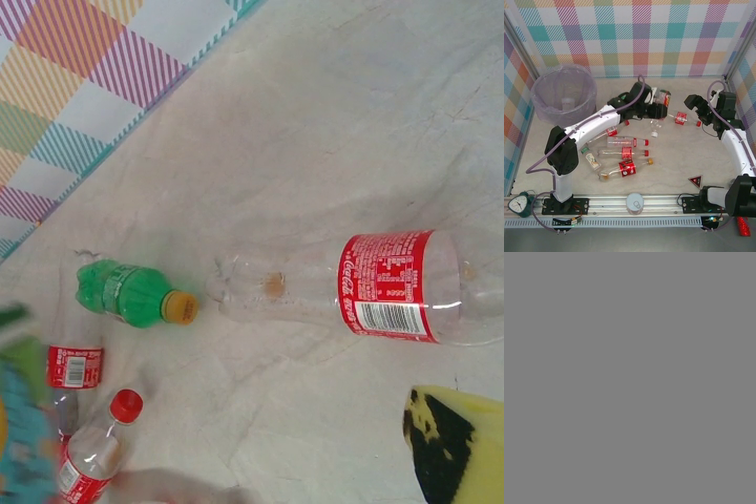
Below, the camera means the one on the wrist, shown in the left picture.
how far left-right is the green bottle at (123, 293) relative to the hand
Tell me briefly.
Roughly 7.4 cm left for the green bottle at (123, 293).

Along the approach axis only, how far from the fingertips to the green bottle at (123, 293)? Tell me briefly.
27.2 cm forward.

